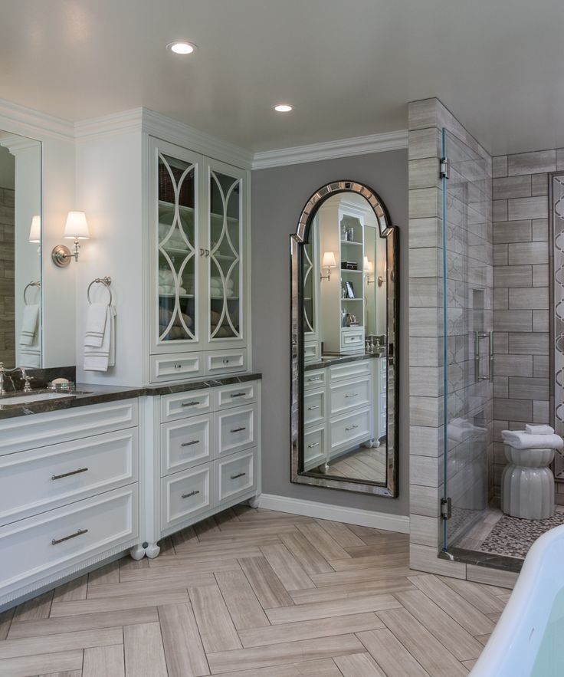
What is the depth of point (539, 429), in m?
4.078
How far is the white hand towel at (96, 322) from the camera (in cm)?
353.1
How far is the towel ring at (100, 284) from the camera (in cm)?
362.9
